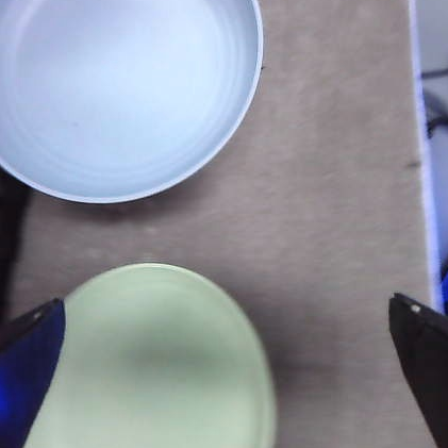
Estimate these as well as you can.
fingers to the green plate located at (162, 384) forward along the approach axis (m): 0.18
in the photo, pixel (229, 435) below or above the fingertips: below
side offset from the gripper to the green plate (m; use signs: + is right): -0.05
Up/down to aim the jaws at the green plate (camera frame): down
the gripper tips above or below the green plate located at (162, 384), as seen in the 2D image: above
